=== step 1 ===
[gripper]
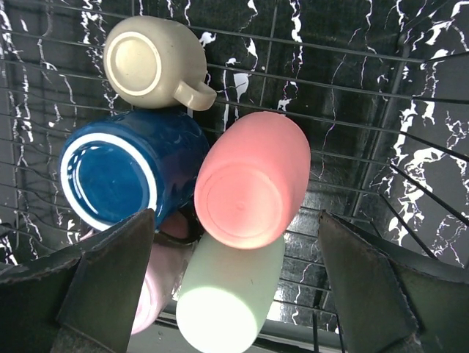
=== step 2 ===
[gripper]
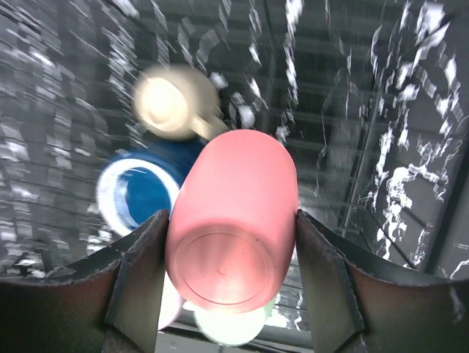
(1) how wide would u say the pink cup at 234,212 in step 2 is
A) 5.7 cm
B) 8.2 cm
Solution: A
